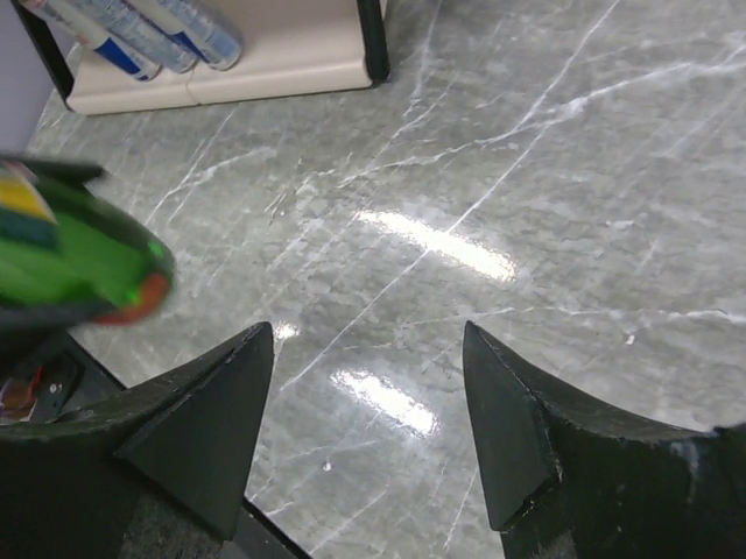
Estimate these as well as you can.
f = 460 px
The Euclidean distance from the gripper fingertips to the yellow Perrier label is 160 millimetres.
